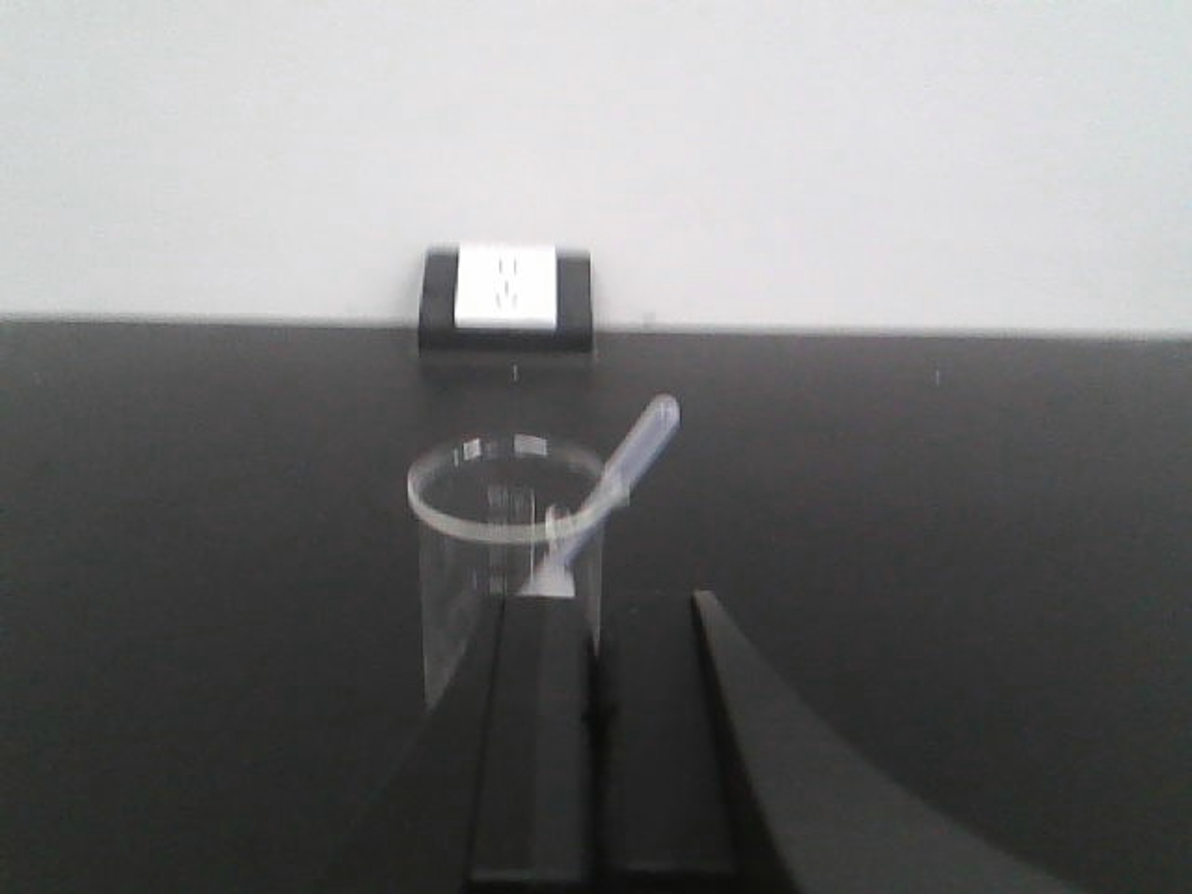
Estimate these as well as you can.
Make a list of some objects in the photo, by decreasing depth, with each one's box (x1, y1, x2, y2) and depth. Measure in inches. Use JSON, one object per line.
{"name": "clear glass cup", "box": [408, 434, 616, 706], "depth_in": 14.6}
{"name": "white plastic stick", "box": [520, 395, 680, 598], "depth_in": 13.8}

